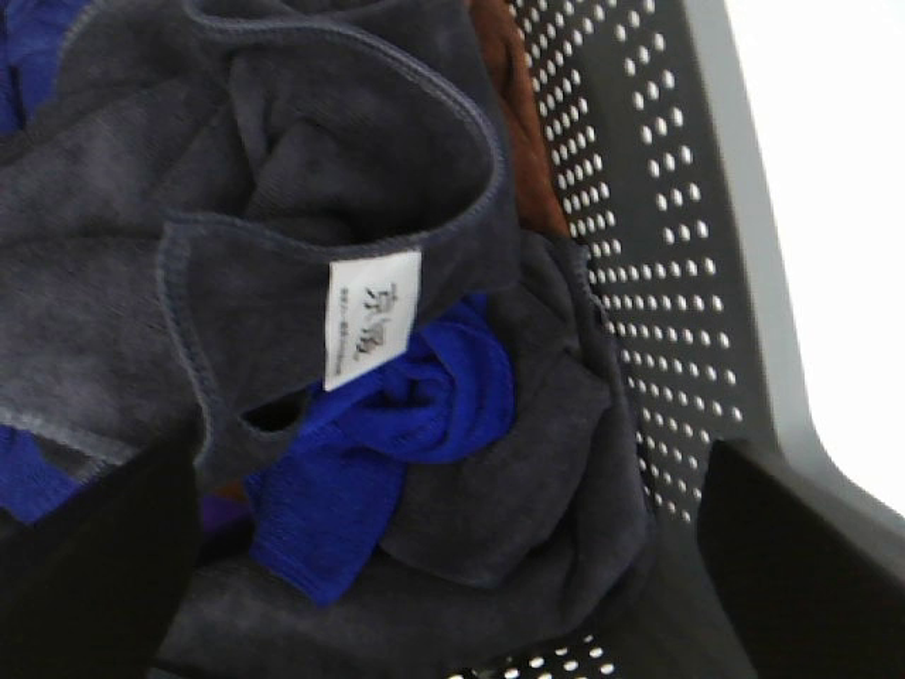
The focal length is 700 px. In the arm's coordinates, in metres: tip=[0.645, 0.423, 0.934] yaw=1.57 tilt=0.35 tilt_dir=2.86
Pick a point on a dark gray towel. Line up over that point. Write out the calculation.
Dark gray towel: at (282, 154)
Going straight down, the gripper lands at: (404, 384)
Offset right in the image ≈ -0.039 m
Offset up in the image ≈ 0.074 m
Image right, in the arm's axes = (cos(yaw), sin(yaw)) = (cos(1.57), sin(1.57)) = (0.001, 1.000)
Image up, in the arm's axes = (-sin(yaw), cos(yaw)) = (-1.000, 0.001)
Move = offset right * image right + offset up * image up = -0.039 * (0.001, 1.000) + 0.074 * (-1.000, 0.001) = (-0.074, -0.039) m
New position = tip + move = (0.645, 0.423) + (-0.074, -0.039) = (0.571, 0.384) m
Distance to move = sqrt((-0.074)^2 + (-0.039)^2) = 0.084 m
Lined up before moving (within 0.02 m)? 0.084 >= 0.02, so no
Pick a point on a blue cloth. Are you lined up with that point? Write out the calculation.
Blue cloth: at (381, 439)
Going straight down, the gripper lands at: (404, 384)
Offset right in the image ≈ -0.008 m
Offset up in the image ≈ -0.020 m
Image right, in the arm's axes = (cos(yaw), sin(yaw)) = (cos(1.57), sin(1.57)) = (0.001, 1.000)
Image up, in the arm's axes = (-sin(yaw), cos(yaw)) = (-1.000, 0.001)
Move = offset right * image right + offset up * image up = -0.008 * (0.001, 1.000) + (-0.020) * (-1.000, 0.001) = (0.020, -0.008) m
New position = tip + move = (0.645, 0.423) + (0.020, -0.008) = (0.665, 0.415) m
Distance to move = sqrt(0.020^2 + (-0.008)^2) = 0.022 m
Lined up (within 0.02 m)? 0.022 >= 0.02, so no
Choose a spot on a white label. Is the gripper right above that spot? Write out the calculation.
White label: at (372, 314)
Going straight down, the gripper lands at: (404, 384)
Offset right in the image ≈ -0.013 m
Offset up in the image ≈ 0.029 m
Image right, in the arm's axes = (cos(yaw), sin(yaw)) = (cos(1.57), sin(1.57)) = (0.001, 1.000)
Image up, in the arm's axes = (-sin(yaw), cos(yaw)) = (-1.000, 0.001)
Move = offset right * image right + offset up * image up = -0.013 * (0.001, 1.000) + 0.029 * (-1.000, 0.001) = (-0.029, -0.013) m
New position = tip + move = (0.645, 0.423) + (-0.029, -0.013) = (0.616, 0.410) m
Distance to move = sqrt((-0.029)^2 + (-0.013)^2) = 0.032 m
Lined up (within 0.02 m)? 0.032 >= 0.02, so no
